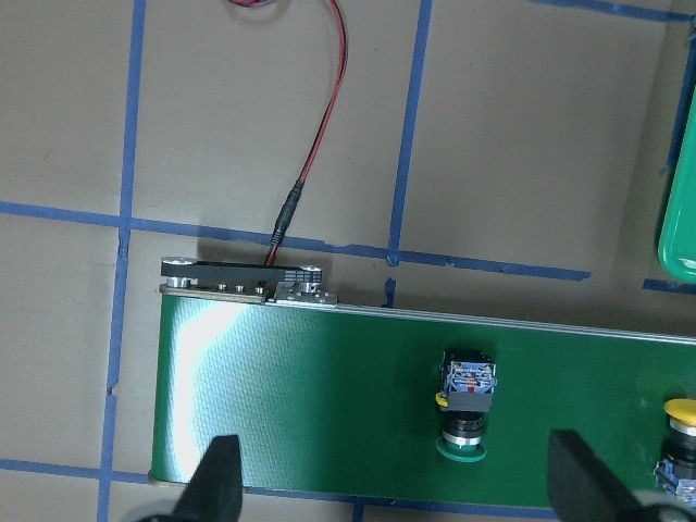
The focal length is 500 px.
In the left-right direction, the yellow button near (680,408) is displaced from the claw by 24.9 cm to the right.
The forward offset of the yellow button near (680,408) from the gripper's fingertips along the approach axis is 23.5 cm.
